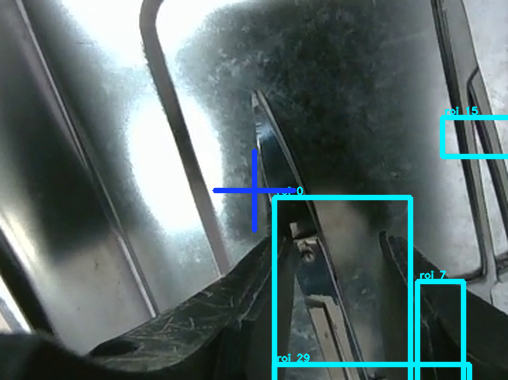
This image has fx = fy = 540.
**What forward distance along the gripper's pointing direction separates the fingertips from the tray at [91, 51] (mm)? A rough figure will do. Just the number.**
22

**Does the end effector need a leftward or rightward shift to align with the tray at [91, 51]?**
left

